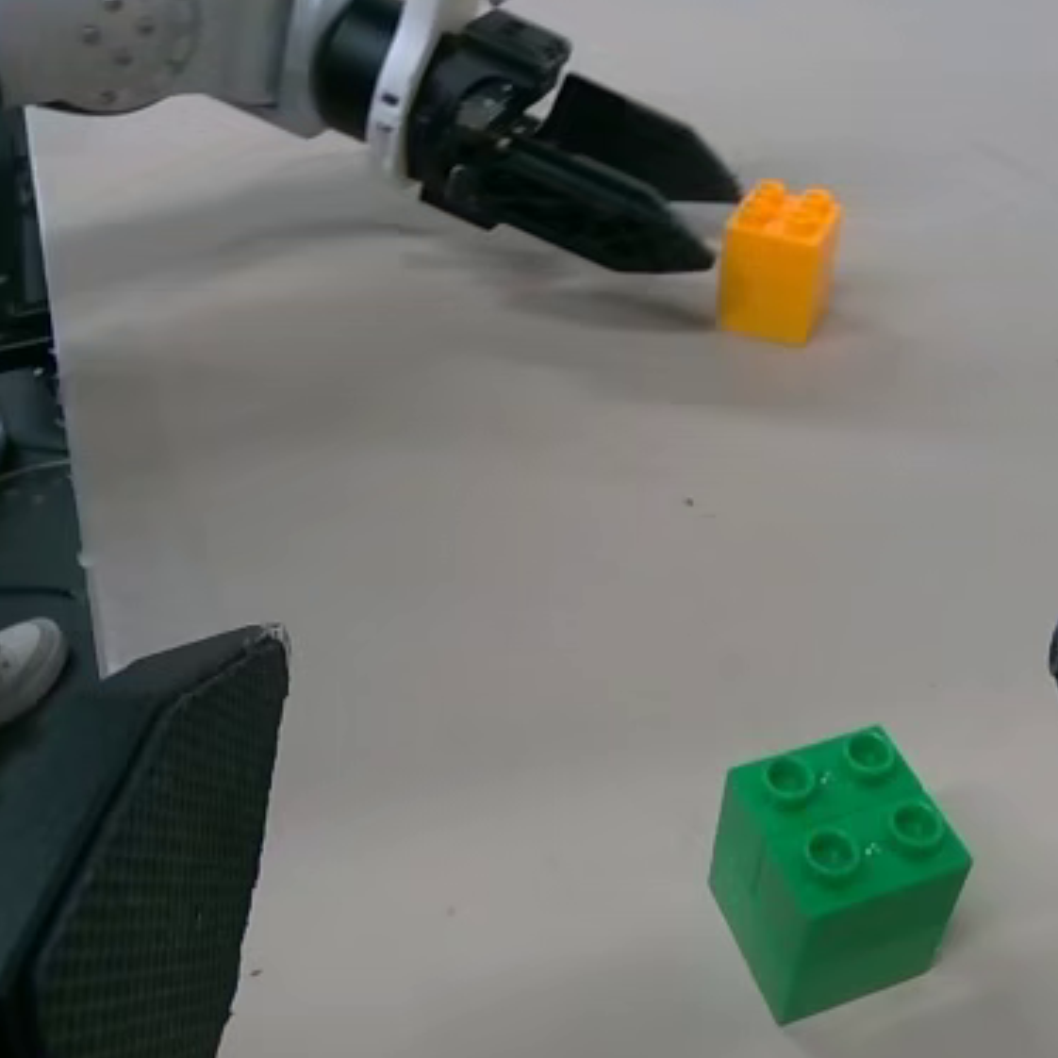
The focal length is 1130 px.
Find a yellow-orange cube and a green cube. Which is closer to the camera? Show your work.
Yellow-orange cube: at (779, 256), depth ≈ 34.0 cm
Green cube: at (841, 867), depth ≈ 17.7 cm
Comparison: 17.7 < 34.0
Closer to the camera: green cube
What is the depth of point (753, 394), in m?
0.337
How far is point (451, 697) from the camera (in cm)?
24.7
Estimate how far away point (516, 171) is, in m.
0.336
